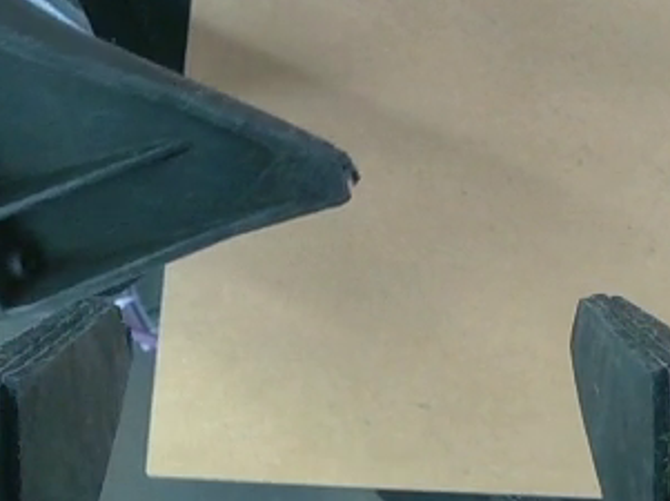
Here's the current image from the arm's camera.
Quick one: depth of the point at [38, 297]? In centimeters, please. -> 19.1
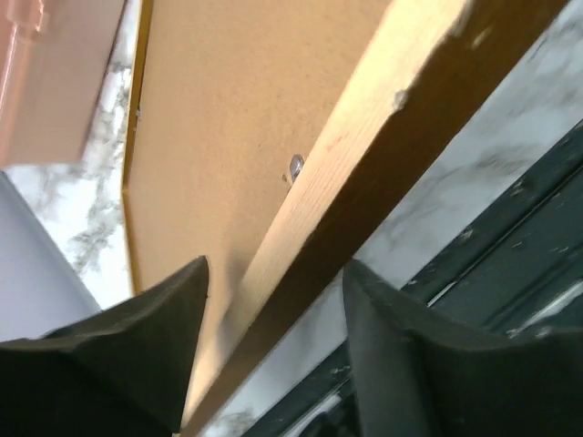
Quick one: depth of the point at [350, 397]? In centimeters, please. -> 36.5
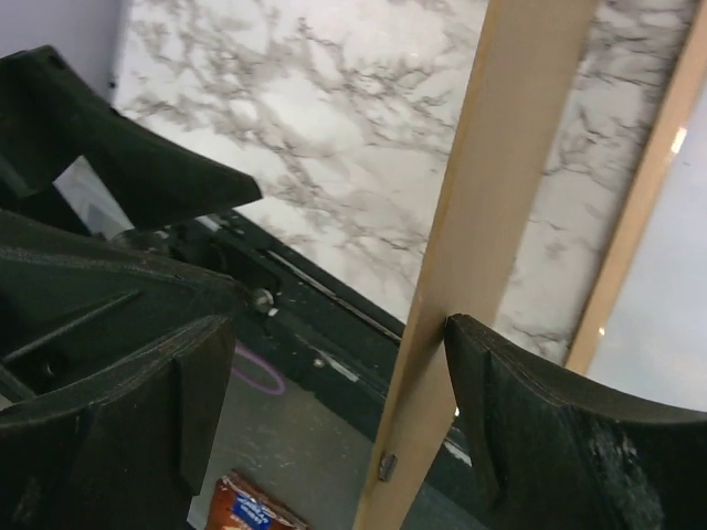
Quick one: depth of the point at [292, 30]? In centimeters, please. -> 43.3
